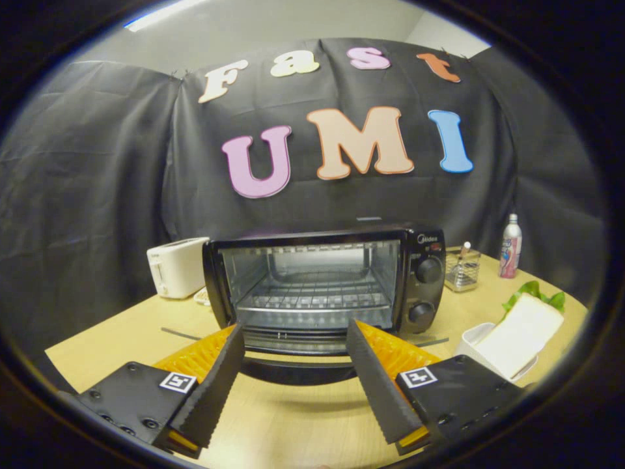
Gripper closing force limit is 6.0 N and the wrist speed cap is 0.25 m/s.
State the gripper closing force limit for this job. The gripper closing force limit is 6.0 N.
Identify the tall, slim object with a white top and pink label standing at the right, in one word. Bottle
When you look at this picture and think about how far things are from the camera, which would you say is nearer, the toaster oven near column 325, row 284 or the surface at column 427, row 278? The surface at column 427, row 278
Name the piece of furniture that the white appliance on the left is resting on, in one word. Table
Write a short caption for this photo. Gripper facing a black toaster oven
